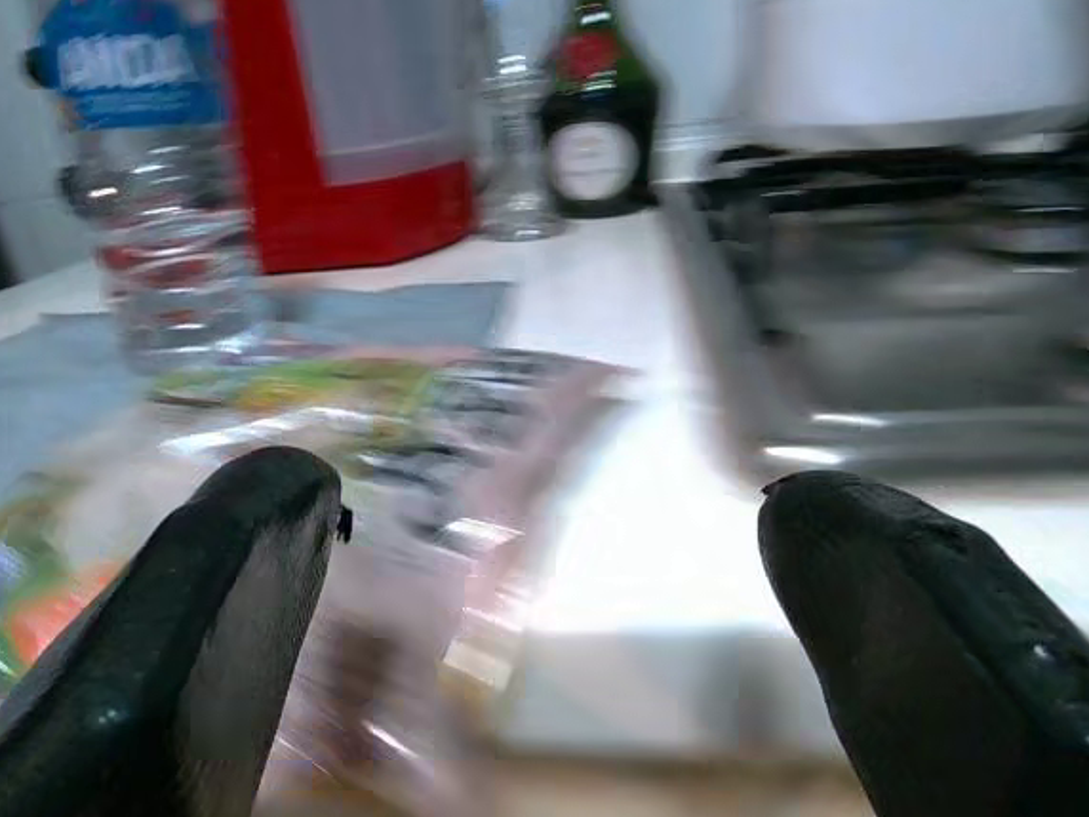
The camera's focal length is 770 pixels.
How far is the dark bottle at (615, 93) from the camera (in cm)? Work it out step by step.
True size ≈ 7.1 cm
Edges: (552, 89), (658, 97)
Size in the image = √((658 - 552)² + (97 - 89)²) = 106 px
Depth = focal length · true size / size in the image = 770 · 7.1 / 106 = 51.6 cm
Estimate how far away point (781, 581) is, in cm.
9.8
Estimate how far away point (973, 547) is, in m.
0.07
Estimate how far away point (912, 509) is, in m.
0.08
